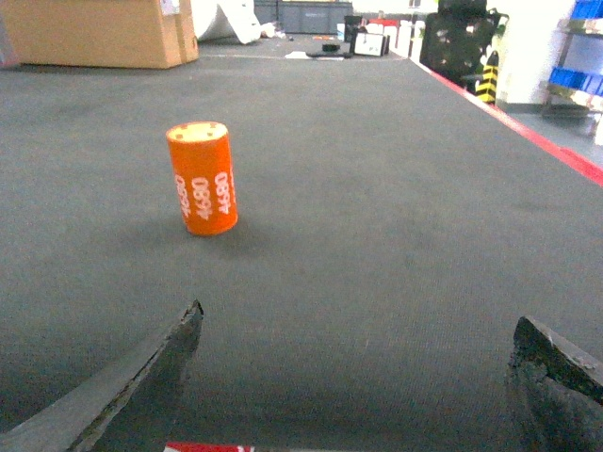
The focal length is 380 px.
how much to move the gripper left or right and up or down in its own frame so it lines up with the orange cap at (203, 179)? Left: 9.3 cm and down: 3.9 cm
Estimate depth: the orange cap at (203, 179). 29.1 cm
